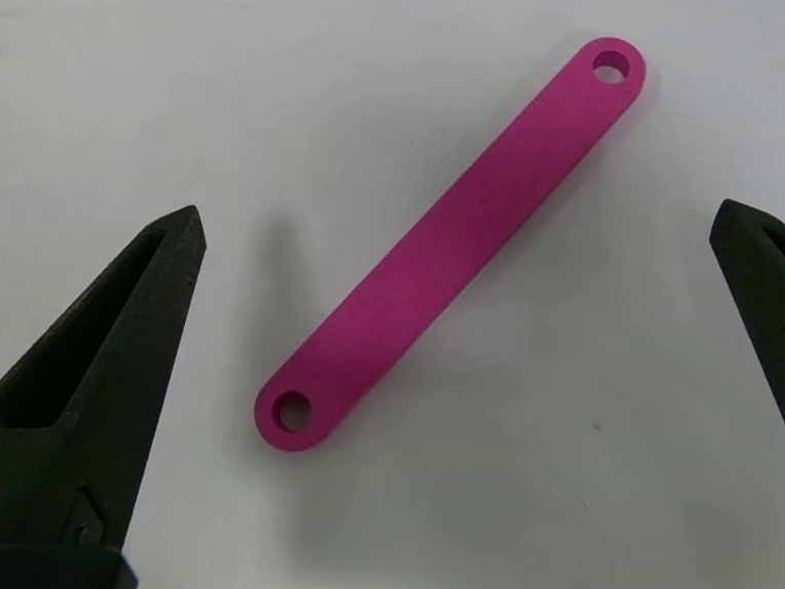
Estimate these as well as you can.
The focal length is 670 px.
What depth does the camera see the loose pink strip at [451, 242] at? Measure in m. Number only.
0.151
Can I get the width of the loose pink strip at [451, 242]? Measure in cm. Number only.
1.8
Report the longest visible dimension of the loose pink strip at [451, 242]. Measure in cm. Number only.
12.6
